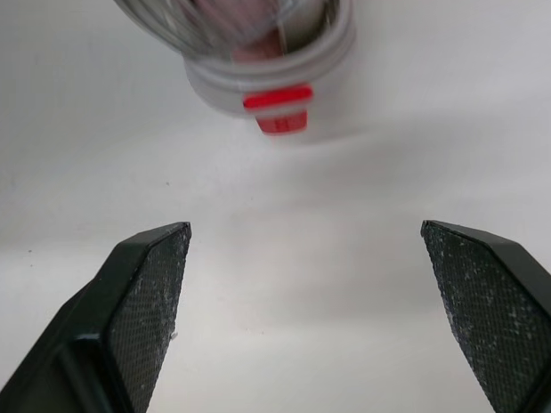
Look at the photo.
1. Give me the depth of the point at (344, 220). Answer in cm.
roughly 14.4 cm
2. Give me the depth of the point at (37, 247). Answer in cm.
roughly 16.9 cm
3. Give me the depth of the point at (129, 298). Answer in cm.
roughly 6.2 cm
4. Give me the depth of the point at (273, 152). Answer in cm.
roughly 15.4 cm
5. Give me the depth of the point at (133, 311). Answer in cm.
roughly 6.3 cm
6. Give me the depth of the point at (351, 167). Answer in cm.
roughly 14.7 cm
